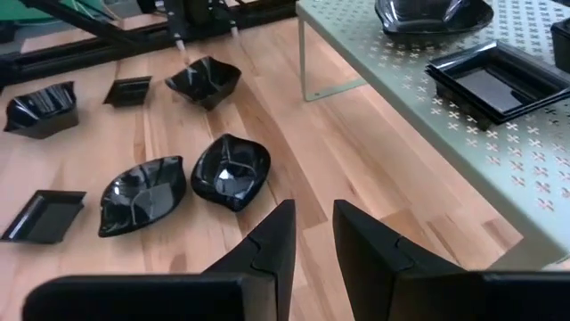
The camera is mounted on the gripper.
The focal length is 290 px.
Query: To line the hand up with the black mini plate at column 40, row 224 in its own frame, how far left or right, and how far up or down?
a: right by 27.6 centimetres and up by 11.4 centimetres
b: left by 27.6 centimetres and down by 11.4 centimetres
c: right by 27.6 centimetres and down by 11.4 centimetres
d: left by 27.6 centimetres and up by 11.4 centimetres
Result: b
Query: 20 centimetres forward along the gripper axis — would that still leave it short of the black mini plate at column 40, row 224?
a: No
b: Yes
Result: a
